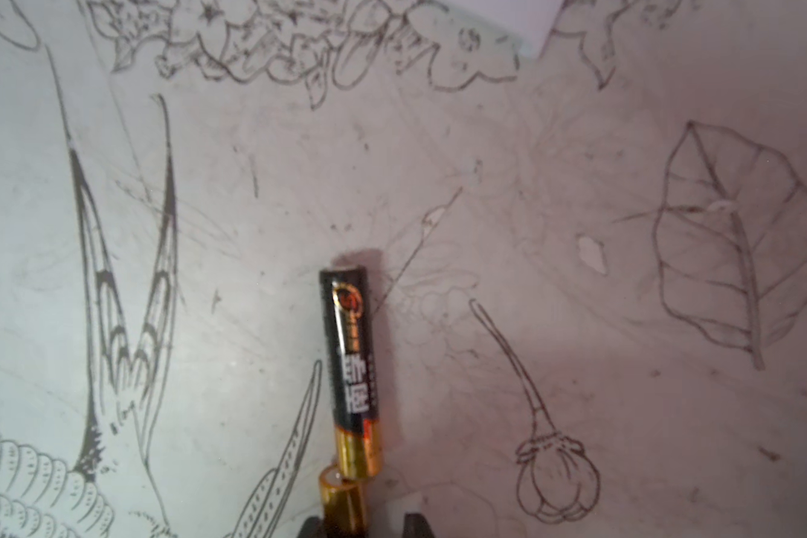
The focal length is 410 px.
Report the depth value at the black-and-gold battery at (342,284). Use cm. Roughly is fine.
~8 cm.
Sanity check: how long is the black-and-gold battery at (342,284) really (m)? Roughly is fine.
~0.04 m.
